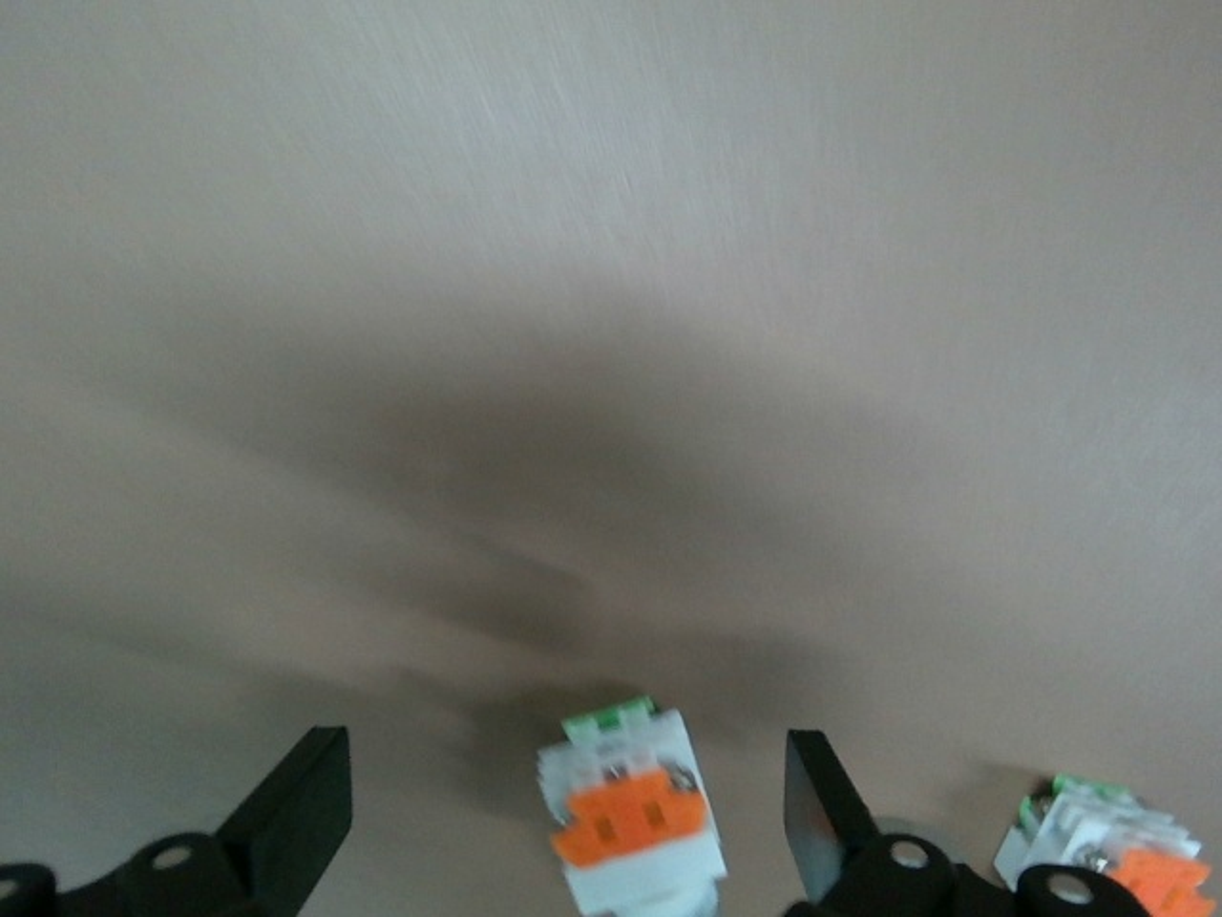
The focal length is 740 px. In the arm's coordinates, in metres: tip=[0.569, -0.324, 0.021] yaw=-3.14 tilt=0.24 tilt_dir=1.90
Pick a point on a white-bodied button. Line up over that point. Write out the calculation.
White-bodied button: pixel (631, 812)
Going straight down, the gripper lands at: (568, 676)
Gap right in the picture: about 0.013 m
Gap up in the picture: about -0.020 m
Picture right, in the arm's axes = (cos(yaw), sin(yaw)) = (cos(-3.14), sin(-3.14)) = (-1.000, -0.002)
Picture up, in the arm's axes = (-sin(yaw), cos(yaw)) = (0.002, -1.000)
Move = gap right * picture right + gap up * picture up = 0.013 * (-1.000, -0.002) + (-0.020) * (0.002, -1.000) = (-0.013, 0.020) m
Goal = tip + move = (0.569, -0.324) + (-0.013, 0.020) = (0.556, -0.304) m
Length of the move = sqrt((-0.013)^2 + 0.020^2) = 0.024 m
Lined up to begin with (within 0.02 m)? 0.024 >= 0.02, so no
